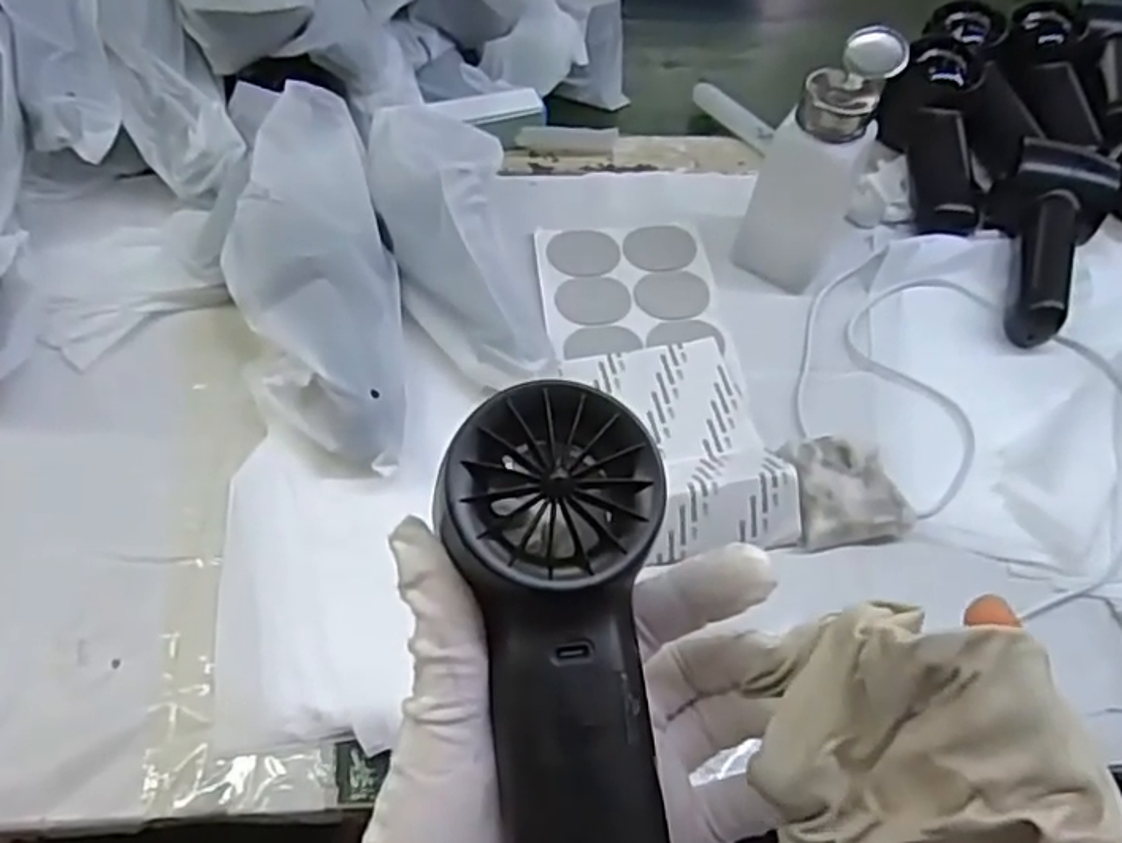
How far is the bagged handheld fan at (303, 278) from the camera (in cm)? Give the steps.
Edges: (285, 86), (384, 473)
Physical size ≈ 21.6 cm
Size in the image = √((384 - 285)² + (473 - 86)²) = 399 px
Focal length ≈ 890 px
Depth = focal length × physical size / size in the image = 890 × 21.6 / 399 = 48.2 cm
